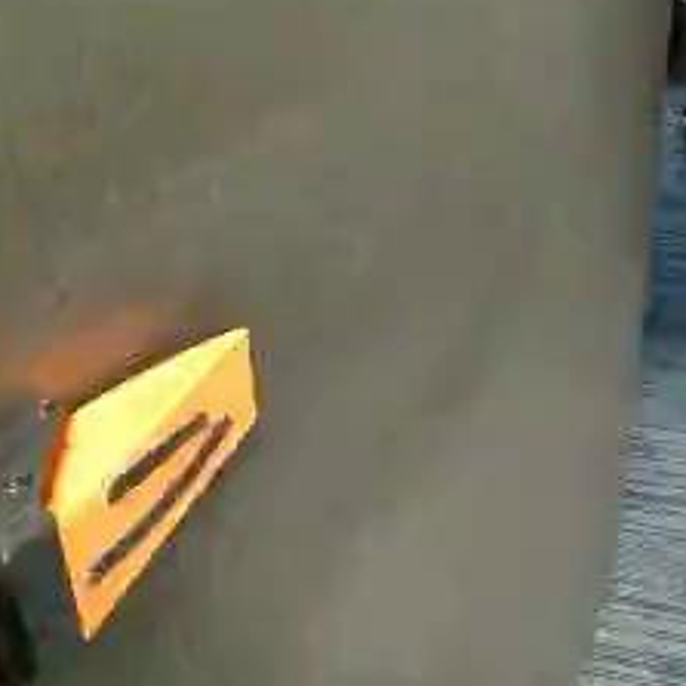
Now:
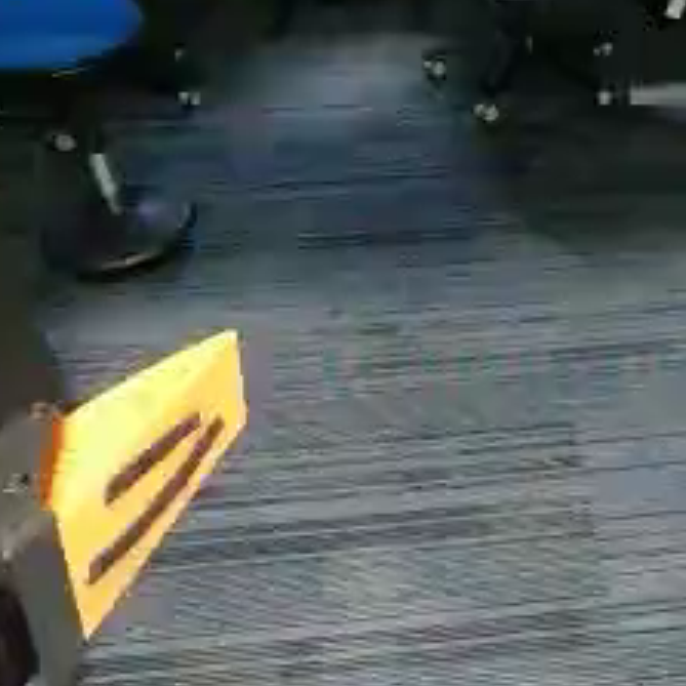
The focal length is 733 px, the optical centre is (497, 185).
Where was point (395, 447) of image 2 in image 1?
[649, 618]
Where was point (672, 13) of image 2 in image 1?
out of view
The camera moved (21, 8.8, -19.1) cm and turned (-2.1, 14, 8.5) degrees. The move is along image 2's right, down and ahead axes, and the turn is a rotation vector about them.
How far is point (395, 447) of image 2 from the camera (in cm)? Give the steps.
Same point in image 1: (649, 618)
Lens distortion: small
Corrected for the turn = (649, 618) rotated by (2.1, -14, -8.5) degrees = (524, 558)
Shift in x = 524 - 395 = 129 px
Pixels from centre = 524 - 497 = 27 px
Depth = (focal length × move right - pixels from centre × move ahead) / shift = (733 × 21 - 27 × (-19.1)) / 129 = (15393 - (-515.7)) / 129 = 15908.7 / 129 = 123.3 cm
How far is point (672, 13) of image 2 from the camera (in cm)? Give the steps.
Same point in image 1: out of view, so can't triangulate
Depth by eye ≈ 275.1 cm
